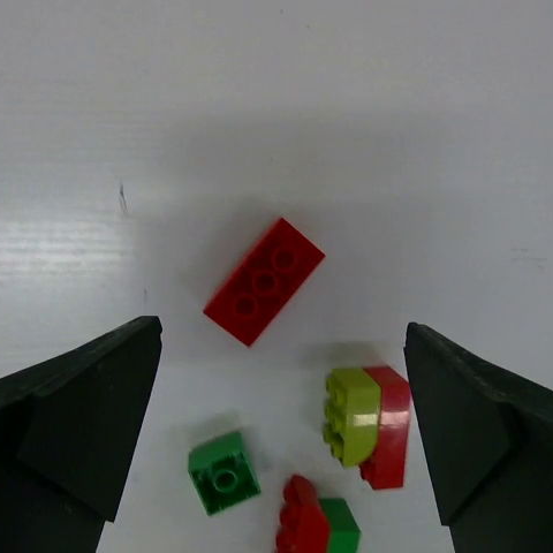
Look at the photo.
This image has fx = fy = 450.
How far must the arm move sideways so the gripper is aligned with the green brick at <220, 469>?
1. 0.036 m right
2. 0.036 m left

2

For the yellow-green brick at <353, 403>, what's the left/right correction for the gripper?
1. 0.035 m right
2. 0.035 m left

1

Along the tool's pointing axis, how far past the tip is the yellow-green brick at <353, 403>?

0.022 m

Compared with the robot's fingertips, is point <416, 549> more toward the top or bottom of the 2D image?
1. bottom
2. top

1

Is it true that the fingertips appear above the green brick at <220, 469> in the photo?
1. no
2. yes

2

